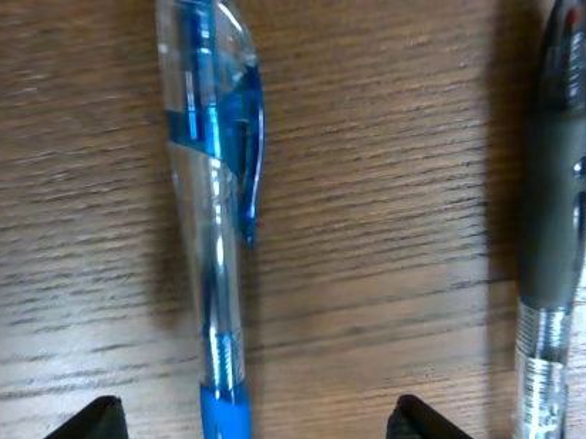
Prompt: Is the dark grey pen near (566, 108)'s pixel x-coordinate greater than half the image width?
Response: yes

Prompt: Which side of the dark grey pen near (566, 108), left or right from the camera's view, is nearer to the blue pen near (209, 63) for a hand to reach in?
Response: left

